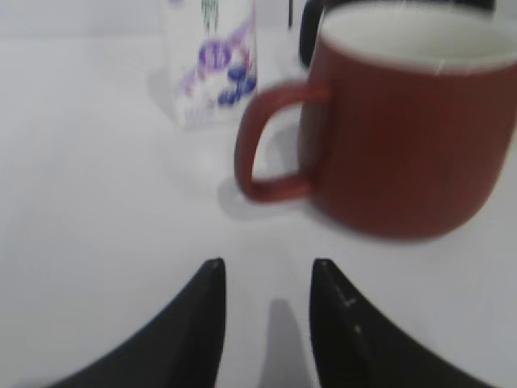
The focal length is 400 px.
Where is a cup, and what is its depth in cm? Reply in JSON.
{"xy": [408, 96], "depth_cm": 13.4}
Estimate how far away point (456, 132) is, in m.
0.138
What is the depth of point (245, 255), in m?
0.172
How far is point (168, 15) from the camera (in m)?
0.215
